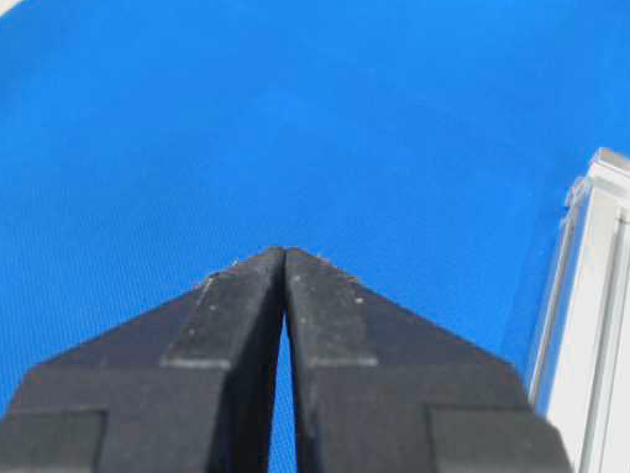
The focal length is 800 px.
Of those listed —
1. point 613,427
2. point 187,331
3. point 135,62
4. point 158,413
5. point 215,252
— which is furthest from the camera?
point 135,62

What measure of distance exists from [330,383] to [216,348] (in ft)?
0.05

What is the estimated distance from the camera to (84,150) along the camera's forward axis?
29.7 centimetres

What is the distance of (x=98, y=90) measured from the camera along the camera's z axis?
31.1 centimetres

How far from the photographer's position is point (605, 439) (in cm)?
22.9

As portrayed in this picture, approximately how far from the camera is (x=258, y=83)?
1.076 ft

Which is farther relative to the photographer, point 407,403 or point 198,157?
point 198,157

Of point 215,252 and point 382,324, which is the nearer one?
point 382,324

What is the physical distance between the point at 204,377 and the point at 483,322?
0.21 metres

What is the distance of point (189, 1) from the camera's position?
1.143 feet

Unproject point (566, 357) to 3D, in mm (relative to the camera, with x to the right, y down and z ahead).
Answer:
(75, 36, 242)

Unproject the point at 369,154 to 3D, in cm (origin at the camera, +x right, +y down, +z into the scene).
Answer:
(2.1, -3.2, 31.5)

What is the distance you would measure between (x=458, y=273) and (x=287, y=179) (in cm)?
7.2

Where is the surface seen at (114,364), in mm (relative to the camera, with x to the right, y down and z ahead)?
(-20, 13, 80)

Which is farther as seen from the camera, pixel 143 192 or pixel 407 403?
pixel 143 192

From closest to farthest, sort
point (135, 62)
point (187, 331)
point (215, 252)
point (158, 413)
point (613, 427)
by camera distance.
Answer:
point (158, 413) → point (187, 331) → point (613, 427) → point (215, 252) → point (135, 62)

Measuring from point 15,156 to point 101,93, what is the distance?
0.04 metres

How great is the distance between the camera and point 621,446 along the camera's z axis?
226 millimetres

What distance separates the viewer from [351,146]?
0.32m

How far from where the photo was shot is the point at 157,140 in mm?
305

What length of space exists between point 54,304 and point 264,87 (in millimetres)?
126

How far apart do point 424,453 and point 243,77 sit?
27.7 cm

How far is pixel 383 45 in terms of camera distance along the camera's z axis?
352 mm
